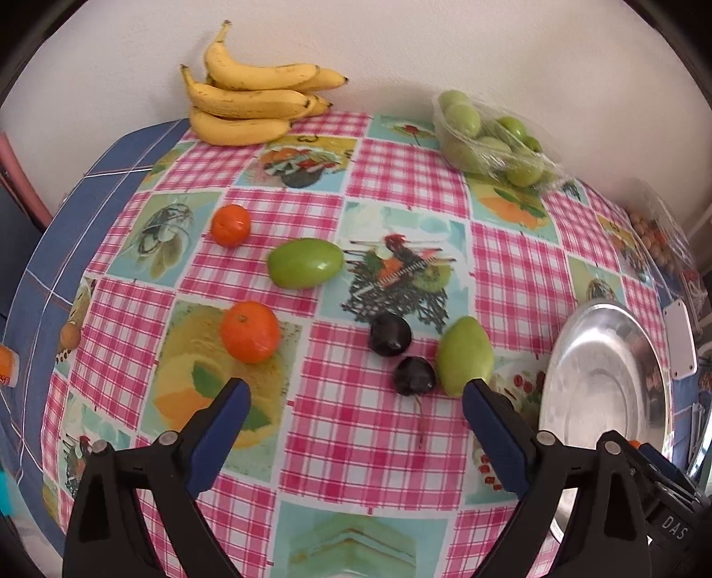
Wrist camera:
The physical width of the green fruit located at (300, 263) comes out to 4 cm.
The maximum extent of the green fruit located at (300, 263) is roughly 5 cm.
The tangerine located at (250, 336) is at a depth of 16 cm.
